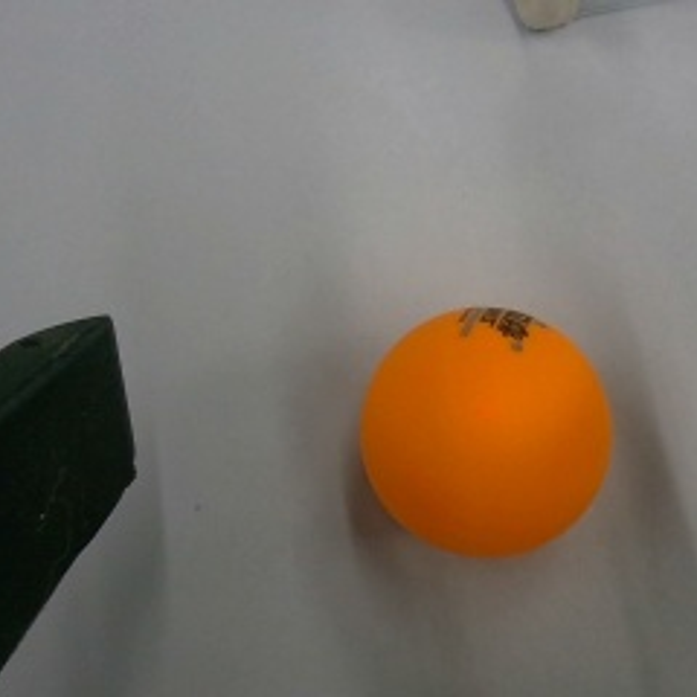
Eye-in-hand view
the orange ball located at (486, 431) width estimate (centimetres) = 3.9
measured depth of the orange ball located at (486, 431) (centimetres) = 9.0
